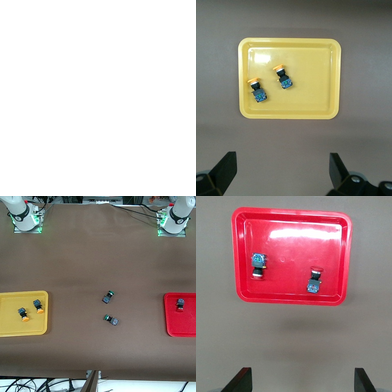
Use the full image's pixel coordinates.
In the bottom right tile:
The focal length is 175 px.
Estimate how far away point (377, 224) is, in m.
0.506
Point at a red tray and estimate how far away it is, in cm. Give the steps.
Pixel: (291, 241)
Edges: (233, 254), (349, 260)
Size in pixels = sqrt((349 - 233)^2 + (260 - 254)^2) = 116 px
Real size ≈ 33.5 cm
Distance = focal length * real size / size in pixels = 175 * 33.5 / 116 = 50.5 cm
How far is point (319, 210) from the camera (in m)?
0.494
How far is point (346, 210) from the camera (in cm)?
49.5
